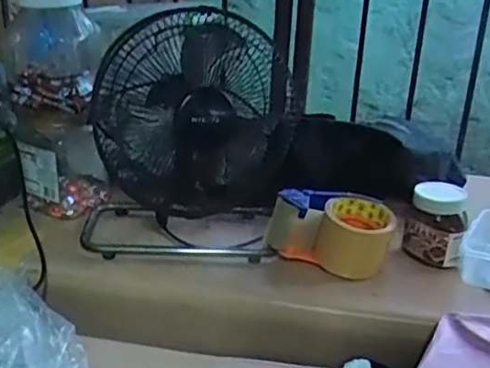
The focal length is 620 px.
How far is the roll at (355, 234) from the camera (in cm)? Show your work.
Opposite edges: (365, 200), (343, 278)
Actual span ≈ 10.7 cm
Apparent span = √((365 − 343)² + (278 − 200)²) = 81 px
Distance = focal length × actual span ÷ apparent span = 620 × 10.7 ÷ 81 = 81.9 cm
